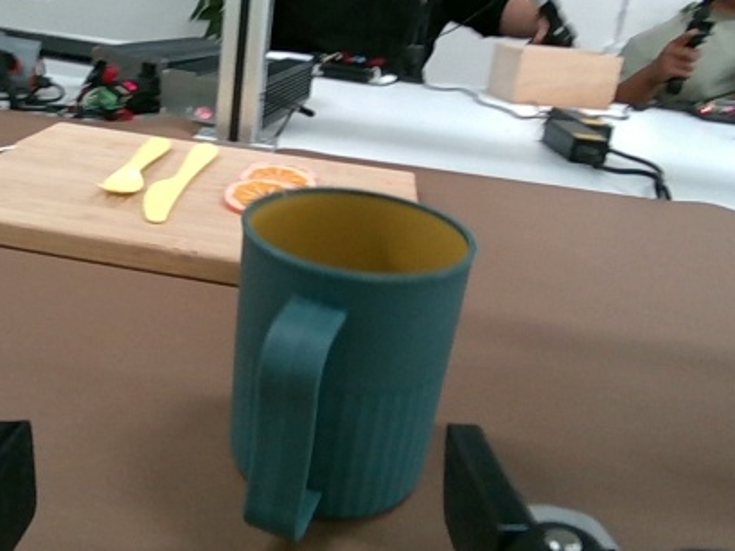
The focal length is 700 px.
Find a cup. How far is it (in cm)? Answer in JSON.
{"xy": [356, 354], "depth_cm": 21.2}
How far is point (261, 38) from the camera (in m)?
0.644
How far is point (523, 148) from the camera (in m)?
0.875
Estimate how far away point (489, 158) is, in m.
0.805
